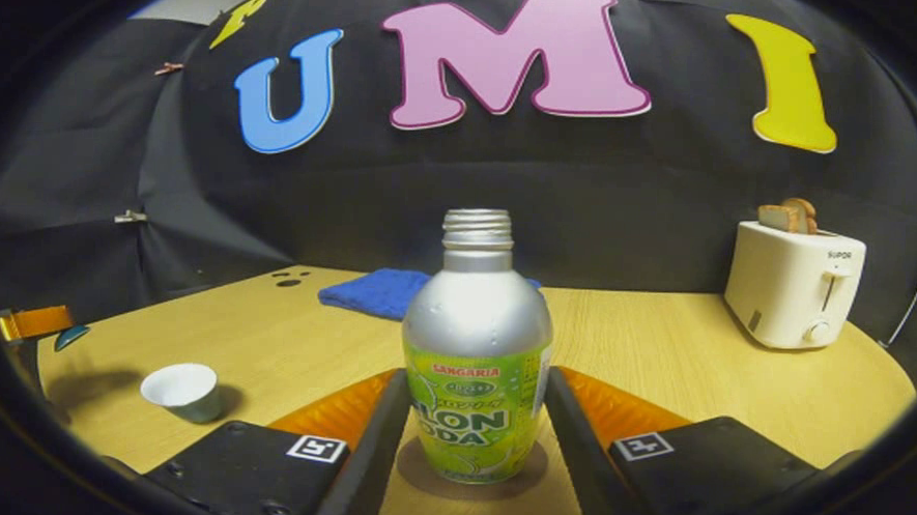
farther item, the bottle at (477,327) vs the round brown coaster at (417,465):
the round brown coaster
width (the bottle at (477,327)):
5.5cm
